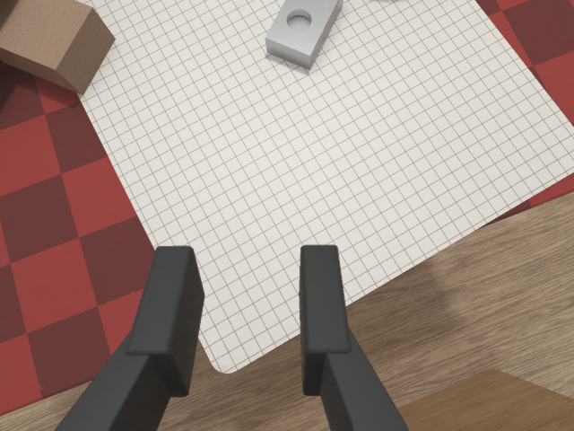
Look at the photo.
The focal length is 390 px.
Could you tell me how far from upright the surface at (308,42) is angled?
90°
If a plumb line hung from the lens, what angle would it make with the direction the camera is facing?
11°
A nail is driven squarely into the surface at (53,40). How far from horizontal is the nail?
90°
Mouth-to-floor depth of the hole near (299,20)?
0.6 centimeters
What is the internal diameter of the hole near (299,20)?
1.8 centimeters
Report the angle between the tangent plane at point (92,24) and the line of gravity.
0°
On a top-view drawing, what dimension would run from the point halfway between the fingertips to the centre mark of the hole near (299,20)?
18.9 centimeters
